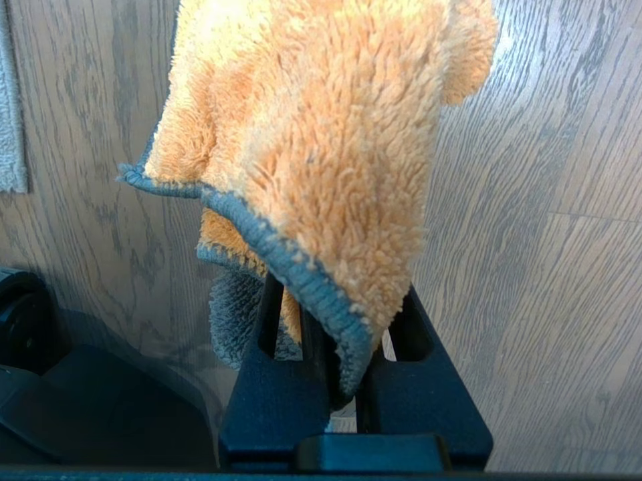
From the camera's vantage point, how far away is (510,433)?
0.572 metres

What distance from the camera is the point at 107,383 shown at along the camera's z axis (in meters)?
0.462

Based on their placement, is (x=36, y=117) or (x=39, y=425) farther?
(x=36, y=117)

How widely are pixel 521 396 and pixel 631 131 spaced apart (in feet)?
1.070

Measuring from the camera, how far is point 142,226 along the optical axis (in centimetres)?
45.5

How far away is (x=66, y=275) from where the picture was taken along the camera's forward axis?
1.578 ft

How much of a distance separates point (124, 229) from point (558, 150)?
446 mm

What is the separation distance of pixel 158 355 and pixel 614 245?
1.731ft

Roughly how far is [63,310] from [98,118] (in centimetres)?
24.3

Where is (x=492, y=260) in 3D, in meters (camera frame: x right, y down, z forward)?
(0.181, 0.021, 0.467)

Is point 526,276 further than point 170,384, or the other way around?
point 170,384

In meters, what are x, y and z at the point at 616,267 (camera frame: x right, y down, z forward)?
(0.312, 0.029, 0.471)

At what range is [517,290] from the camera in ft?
1.584

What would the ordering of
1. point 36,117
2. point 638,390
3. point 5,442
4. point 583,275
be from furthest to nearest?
point 638,390
point 583,275
point 36,117
point 5,442

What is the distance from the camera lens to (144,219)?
0.451 metres

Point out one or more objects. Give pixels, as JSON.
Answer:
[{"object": "orange fluffy cloth", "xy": [308, 133]}]

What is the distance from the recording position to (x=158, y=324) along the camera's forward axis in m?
0.506

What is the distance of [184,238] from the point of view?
0.460 metres
